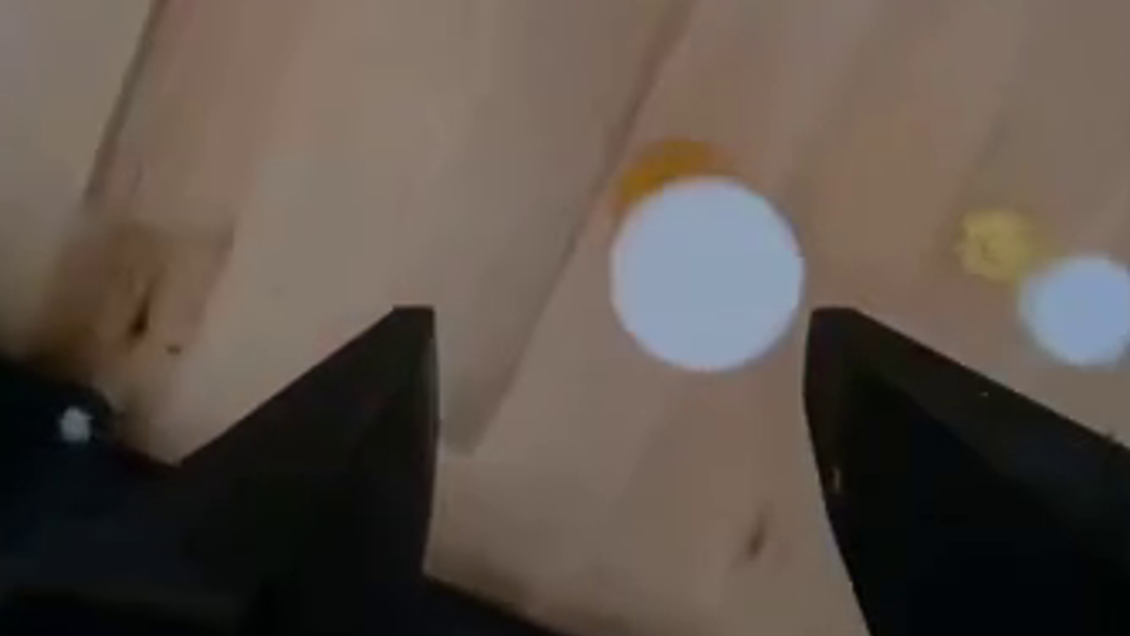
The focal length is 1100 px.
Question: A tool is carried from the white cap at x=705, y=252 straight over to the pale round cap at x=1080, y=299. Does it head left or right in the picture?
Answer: right

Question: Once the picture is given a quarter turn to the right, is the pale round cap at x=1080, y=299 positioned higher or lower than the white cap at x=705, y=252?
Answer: lower

